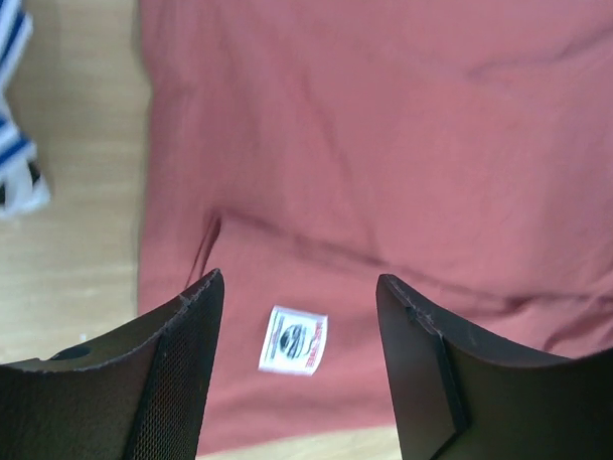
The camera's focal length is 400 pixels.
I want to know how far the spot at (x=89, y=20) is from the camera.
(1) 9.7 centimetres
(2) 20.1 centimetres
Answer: 2
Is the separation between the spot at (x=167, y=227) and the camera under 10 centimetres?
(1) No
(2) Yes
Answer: 1
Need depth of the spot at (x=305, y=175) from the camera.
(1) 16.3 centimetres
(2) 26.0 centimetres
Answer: 2
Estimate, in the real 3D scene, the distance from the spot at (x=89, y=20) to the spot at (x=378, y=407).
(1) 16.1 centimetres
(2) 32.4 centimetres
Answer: 2
